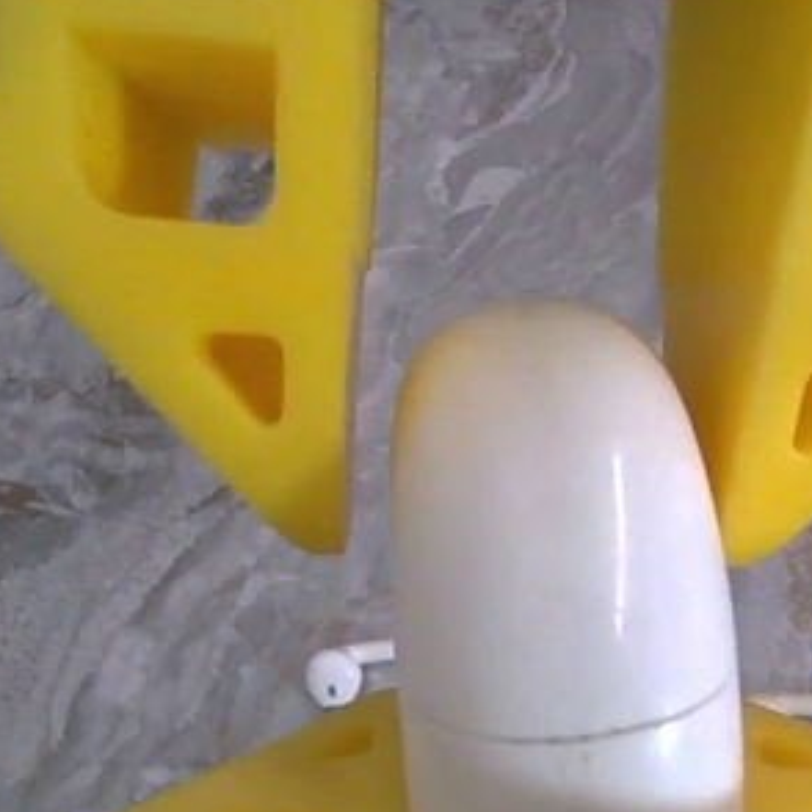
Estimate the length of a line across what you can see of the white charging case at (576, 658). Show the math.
True size ≈ 1.9 cm
Opposite edges: (400, 670), (737, 648)
Apparent size = √((737 − 400)² + (670 − 648)²) = 338 px
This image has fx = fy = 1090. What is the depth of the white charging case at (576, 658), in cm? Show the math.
Depth = focal length × true size ÷ apparent size = 1090 × 1.9 ÷ 338 = 6.1 cm
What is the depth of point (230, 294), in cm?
6.1
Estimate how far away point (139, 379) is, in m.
0.063
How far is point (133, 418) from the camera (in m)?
0.384
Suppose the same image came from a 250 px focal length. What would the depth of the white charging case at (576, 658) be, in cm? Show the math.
Depth = focal length × true size ÷ apparent size = 250 × 1.9 ÷ 338 = 1.4 cm
